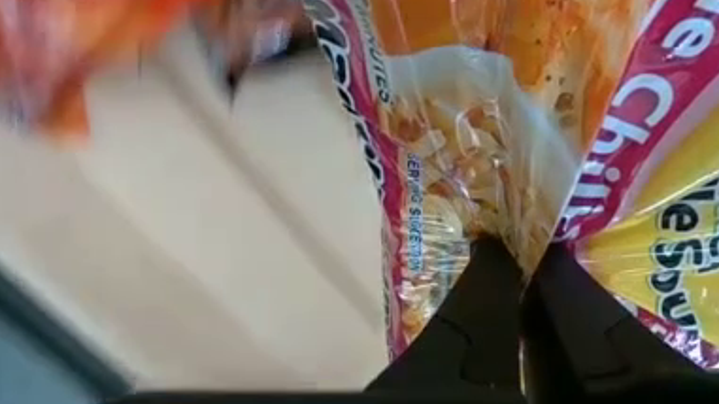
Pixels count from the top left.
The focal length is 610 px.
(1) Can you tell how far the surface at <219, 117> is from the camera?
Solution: Somewhere near 22.9 centimeters.
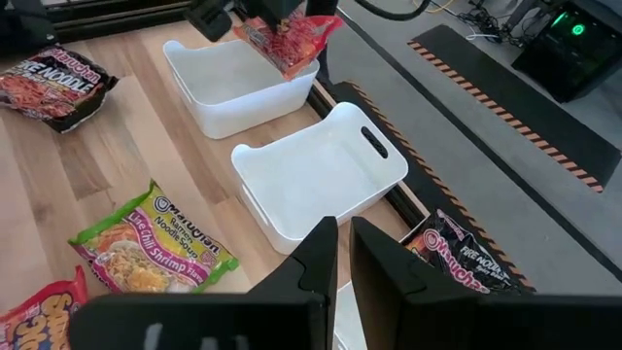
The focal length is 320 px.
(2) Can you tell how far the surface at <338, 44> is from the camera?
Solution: Somewhere near 203.7 centimeters.
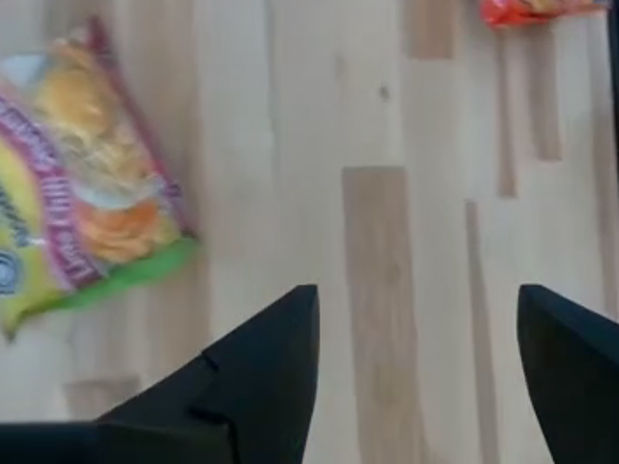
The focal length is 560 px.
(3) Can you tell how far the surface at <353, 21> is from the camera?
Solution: Somewhere near 37.2 centimeters.
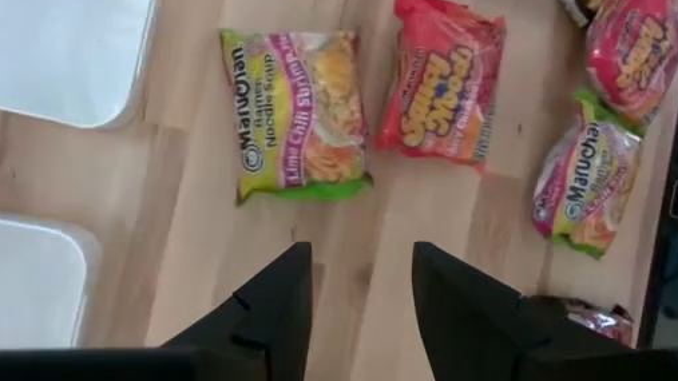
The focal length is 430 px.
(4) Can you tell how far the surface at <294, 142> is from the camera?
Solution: Somewhere near 32.8 centimeters.
